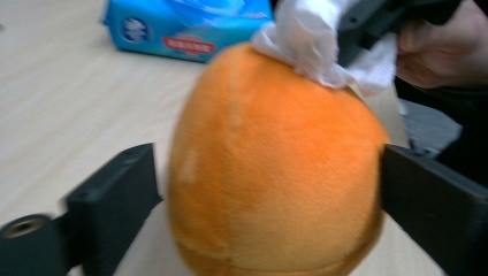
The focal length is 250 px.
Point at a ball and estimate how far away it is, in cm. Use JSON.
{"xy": [271, 173], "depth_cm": 8.0}
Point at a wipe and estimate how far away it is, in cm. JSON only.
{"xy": [313, 39], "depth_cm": 8.6}
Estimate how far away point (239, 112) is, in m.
0.085
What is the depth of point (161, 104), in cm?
25.3
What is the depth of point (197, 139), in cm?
8.9
